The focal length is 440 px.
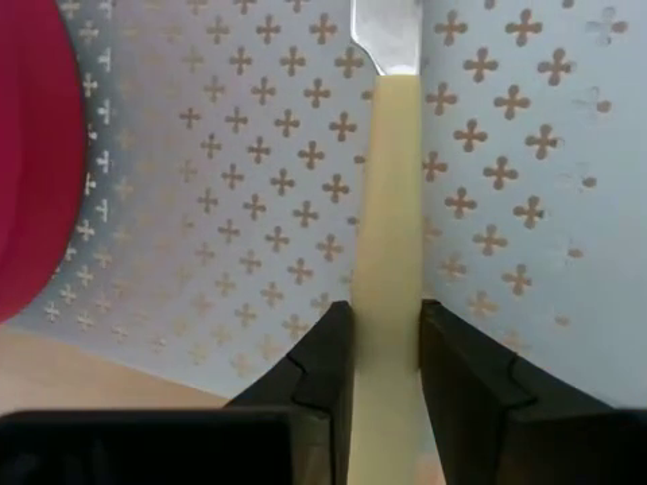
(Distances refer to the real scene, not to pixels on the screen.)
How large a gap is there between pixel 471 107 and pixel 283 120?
0.05 meters

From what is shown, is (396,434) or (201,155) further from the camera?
(201,155)

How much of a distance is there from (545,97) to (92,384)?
383 mm

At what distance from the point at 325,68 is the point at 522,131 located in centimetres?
5.1

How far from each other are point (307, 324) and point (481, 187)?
2.31 inches

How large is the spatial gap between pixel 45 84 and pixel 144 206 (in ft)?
0.14

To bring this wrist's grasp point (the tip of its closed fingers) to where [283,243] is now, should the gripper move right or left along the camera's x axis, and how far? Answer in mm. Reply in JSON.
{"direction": "left", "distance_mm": 26}

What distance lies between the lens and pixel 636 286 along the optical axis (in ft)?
0.30

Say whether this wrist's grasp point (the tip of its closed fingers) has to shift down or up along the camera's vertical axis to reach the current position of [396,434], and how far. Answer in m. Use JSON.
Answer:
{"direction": "down", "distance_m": 0.027}

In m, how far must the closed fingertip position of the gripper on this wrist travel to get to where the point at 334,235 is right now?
0.03

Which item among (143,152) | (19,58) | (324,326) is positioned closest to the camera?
(324,326)

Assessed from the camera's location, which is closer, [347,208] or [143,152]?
[347,208]

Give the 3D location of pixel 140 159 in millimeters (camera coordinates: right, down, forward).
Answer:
(-57, -26, 138)

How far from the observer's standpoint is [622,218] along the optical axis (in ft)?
0.30

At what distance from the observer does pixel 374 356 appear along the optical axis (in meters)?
0.10

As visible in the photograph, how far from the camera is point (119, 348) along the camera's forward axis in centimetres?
15.0

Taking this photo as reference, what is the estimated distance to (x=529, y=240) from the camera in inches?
3.87

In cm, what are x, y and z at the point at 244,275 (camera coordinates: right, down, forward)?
(-2.3, 1.0, 12.8)

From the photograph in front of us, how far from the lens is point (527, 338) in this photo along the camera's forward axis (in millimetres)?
101

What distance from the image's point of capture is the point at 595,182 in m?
0.09

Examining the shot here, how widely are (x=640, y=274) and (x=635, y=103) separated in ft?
0.12

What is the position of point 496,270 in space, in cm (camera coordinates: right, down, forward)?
(4.1, 0.7, 10.2)

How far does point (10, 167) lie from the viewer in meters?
0.11

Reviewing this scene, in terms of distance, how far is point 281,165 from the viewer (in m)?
0.12

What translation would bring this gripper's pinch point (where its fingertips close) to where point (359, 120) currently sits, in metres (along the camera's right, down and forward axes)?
(-0.006, -0.050, 0.002)

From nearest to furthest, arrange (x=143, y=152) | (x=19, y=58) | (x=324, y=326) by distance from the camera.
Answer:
(x=324, y=326) < (x=19, y=58) < (x=143, y=152)

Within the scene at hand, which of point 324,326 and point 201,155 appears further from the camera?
point 201,155
